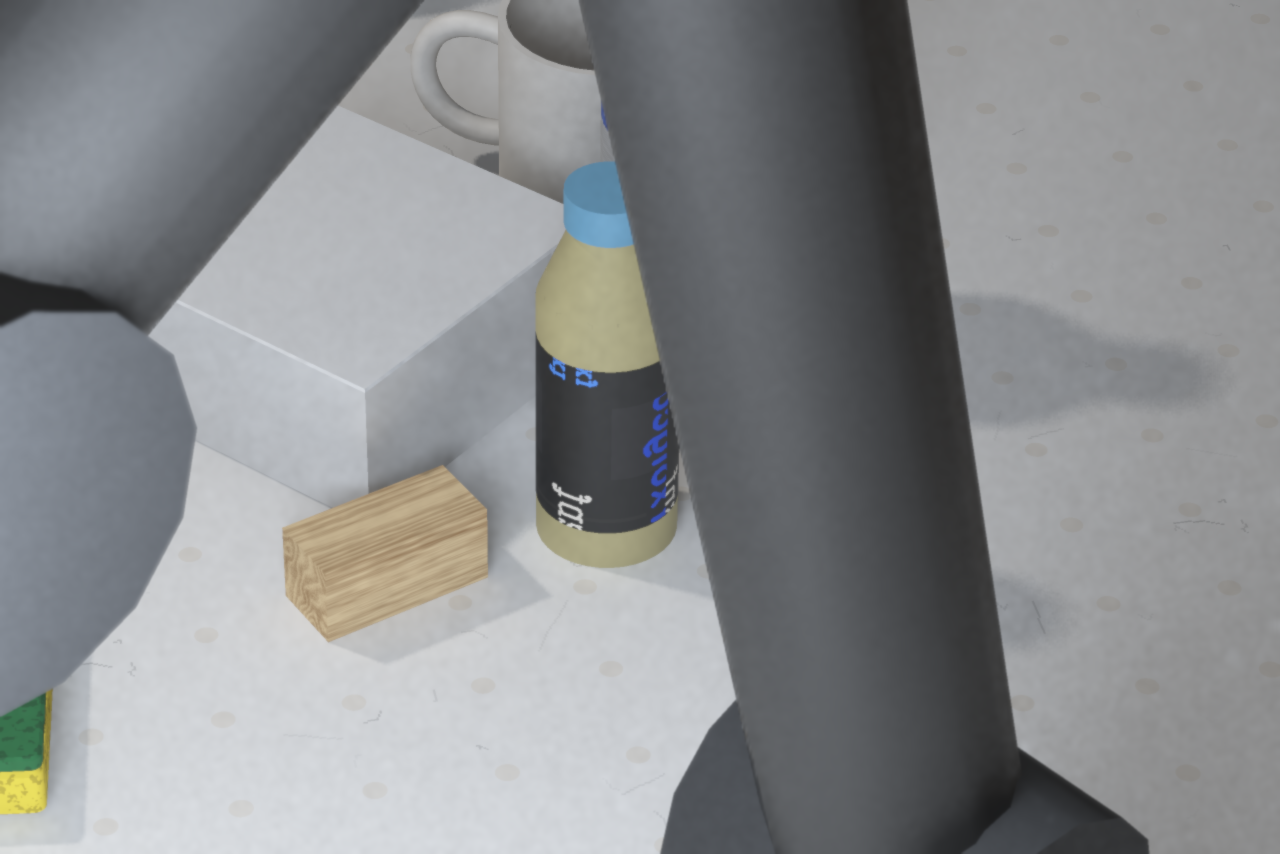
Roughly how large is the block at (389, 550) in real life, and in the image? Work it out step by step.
Physical size ≈ 7.2 cm
Opposite edges: (286, 592), (486, 512)
Size in the image = sqrt((486 - 286)^2 + (592 - 512)^2) = 215 px
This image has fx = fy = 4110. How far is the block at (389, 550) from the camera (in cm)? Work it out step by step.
Depth = focal length * physical size / size in the image = 4110 * 7.2 / 215 = 137.6 cm
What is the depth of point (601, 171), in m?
1.323
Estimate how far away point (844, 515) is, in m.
0.880
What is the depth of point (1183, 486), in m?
1.421
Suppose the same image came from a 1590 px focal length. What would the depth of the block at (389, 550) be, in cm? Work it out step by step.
Depth = focal length * physical size / size in the image = 1590 * 7.2 / 215 = 53.2 cm
